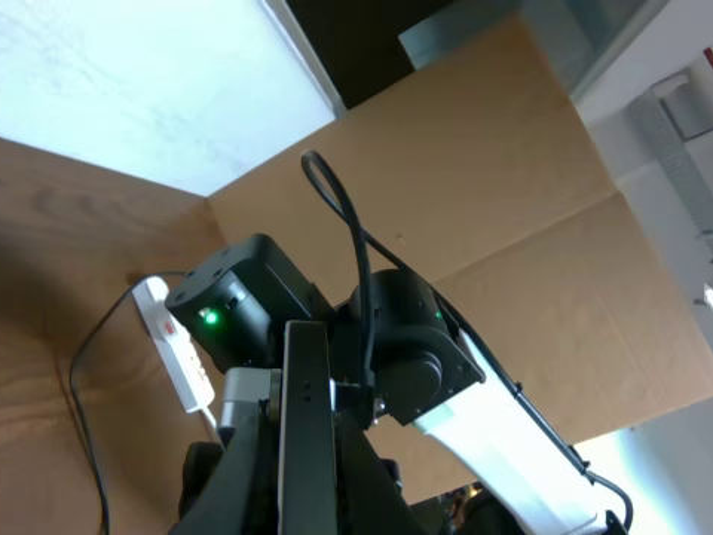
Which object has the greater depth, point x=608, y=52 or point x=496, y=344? point x=608, y=52
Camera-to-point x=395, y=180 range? 1.023 m
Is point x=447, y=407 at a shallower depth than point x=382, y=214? yes
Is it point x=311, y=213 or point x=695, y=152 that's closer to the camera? point x=311, y=213
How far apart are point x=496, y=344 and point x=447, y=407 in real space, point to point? 0.757 m
